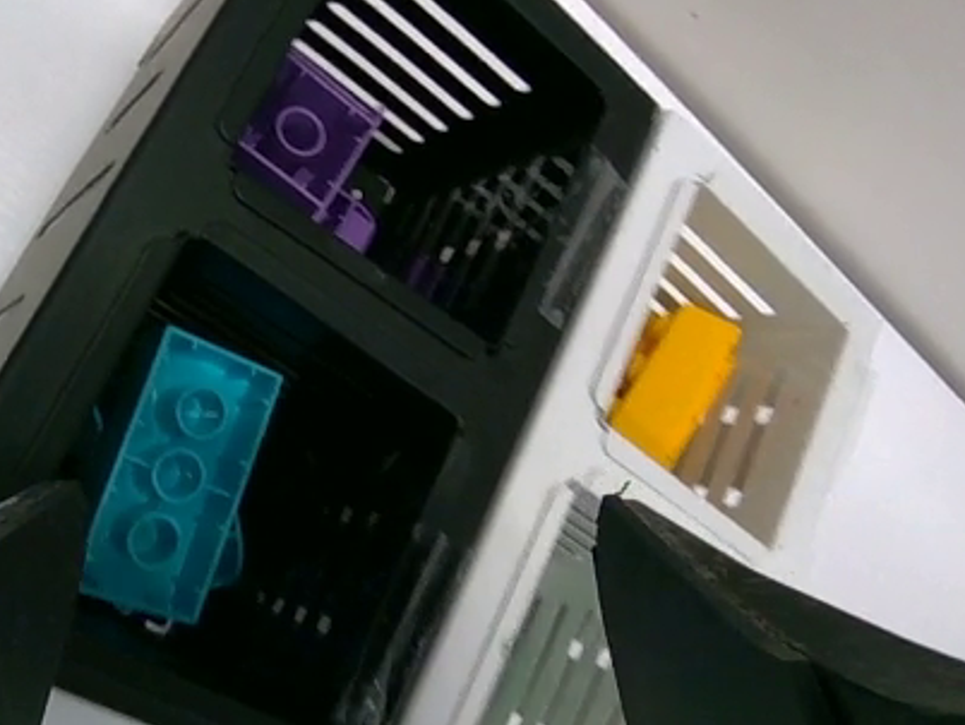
<question>Hauling the purple lego at (310,128) over to the yellow lego at (685,356), which side of the purple lego at (310,128) is the leading side, left or right? Format: JSON</question>
<answer>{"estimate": "right"}</answer>
<question>Which direction in the picture, left or right, would the yellow lego at (685,356) travel if it were pushed directly away from the gripper? Format: JSON</question>
<answer>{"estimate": "right"}</answer>
